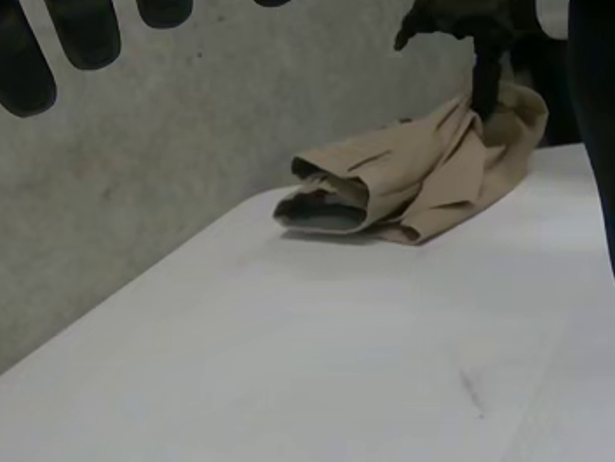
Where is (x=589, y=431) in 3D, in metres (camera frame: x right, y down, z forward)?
(0.141, 0.100, 0.340)

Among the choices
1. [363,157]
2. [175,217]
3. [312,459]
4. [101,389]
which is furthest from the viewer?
[175,217]

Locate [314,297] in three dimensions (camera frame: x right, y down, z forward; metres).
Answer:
(0.006, 0.058, 0.593)

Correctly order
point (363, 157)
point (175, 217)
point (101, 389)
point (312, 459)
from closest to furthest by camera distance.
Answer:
point (312, 459)
point (101, 389)
point (363, 157)
point (175, 217)

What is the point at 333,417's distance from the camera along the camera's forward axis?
1.385 feet

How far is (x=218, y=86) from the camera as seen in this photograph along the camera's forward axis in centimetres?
97.1

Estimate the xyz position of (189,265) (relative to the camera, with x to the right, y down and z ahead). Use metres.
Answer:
(-0.139, 0.042, 0.802)

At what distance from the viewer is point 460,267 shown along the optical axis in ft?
1.81

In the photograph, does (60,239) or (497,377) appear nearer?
(497,377)

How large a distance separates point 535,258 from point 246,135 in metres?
0.58

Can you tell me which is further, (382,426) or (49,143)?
(49,143)

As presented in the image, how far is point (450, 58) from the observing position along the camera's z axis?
153.9cm

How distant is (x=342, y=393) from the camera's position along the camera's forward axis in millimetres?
444

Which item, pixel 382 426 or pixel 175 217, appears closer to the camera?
pixel 382 426

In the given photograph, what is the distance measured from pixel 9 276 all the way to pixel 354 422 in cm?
45.9

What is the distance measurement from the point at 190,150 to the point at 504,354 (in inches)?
23.59

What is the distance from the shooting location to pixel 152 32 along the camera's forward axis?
883 mm

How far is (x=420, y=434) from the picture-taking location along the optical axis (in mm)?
380

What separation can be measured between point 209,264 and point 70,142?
211 mm

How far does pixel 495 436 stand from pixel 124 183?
598mm

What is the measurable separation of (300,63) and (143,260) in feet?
1.48

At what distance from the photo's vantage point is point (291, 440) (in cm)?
41.3

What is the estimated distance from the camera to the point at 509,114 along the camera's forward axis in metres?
0.70
